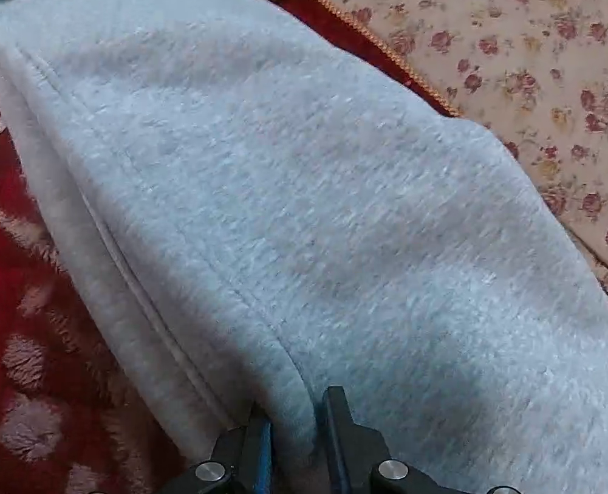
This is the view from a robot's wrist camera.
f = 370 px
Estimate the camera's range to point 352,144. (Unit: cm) 17.3
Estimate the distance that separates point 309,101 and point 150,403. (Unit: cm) 15.7
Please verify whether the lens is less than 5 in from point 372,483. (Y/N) Y.
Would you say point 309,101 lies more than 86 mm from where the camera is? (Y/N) Y.
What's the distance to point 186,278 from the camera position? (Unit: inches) 4.2
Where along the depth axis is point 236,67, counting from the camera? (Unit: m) 0.186
